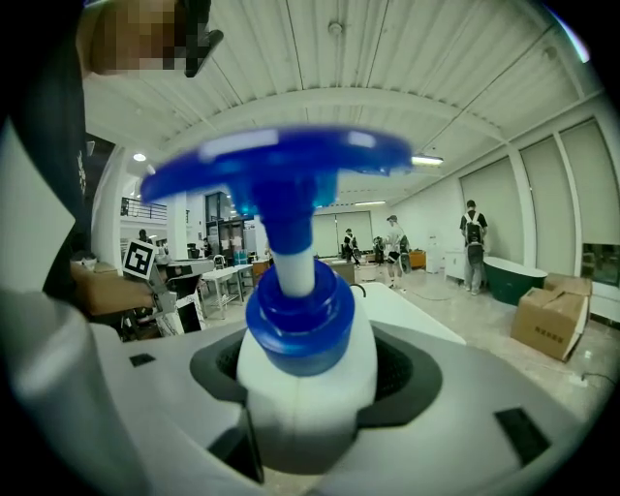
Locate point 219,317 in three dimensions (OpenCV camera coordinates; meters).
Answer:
(-1.667, 1.245, 2.201)

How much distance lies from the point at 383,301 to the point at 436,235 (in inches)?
146.56

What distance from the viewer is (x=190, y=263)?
0.255 meters

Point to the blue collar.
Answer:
(298, 317)

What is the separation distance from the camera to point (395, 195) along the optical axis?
4.595 meters

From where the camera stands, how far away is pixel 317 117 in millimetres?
1583

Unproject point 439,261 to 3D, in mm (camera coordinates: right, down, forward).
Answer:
(3587, 389, 3396)

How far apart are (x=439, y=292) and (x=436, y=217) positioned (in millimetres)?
2322

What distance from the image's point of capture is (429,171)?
8.951 ft

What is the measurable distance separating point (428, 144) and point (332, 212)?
12.300 feet

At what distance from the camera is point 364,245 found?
530.3cm

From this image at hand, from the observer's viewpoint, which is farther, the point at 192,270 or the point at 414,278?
the point at 414,278

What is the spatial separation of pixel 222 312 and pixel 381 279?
146.47 inches

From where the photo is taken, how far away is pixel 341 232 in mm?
5307

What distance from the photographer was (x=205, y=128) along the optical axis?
1305 millimetres

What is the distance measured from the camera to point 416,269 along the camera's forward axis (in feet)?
13.630

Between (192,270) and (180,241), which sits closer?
(192,270)

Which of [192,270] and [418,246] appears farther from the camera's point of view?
[418,246]
